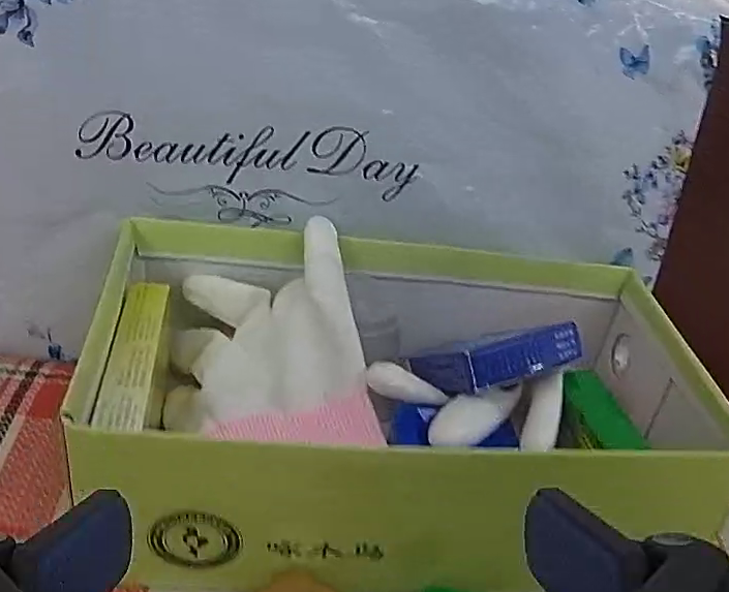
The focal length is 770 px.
Prompt: Give me the depth of point (193, 590). Measure in m. A rough figure will do. Tell me briefly.
Response: Looks like 0.29 m.

Prompt: How far from the camera would you say point (48, 231) is (m)? A rough figure will do. Tell me briefly.
Response: 0.38 m.

Prompt: Which one is less deep in the scene, point (38, 320) or point (72, 119)? Tell me briefly.
Response: The closer one is point (72, 119).

Prompt: what is distance of point (329, 188) to the camera
Measure in m. A rough figure will do. Tell me briefly.
Response: Maybe 0.39 m.

Prompt: What's the depth to point (212, 216) (m)? A rough figure will do. Tell me briefly.
Response: About 0.39 m.

Prompt: Give the 3D distance separating point (329, 188) and point (48, 231). Measure in m. A rough figure will do. Tell me briefly.
Response: I get 0.15 m.

Prompt: What is the distance between the camera and point (25, 321) (m)? A rough figure will do. Tell me briefly.
Response: 0.41 m or so.

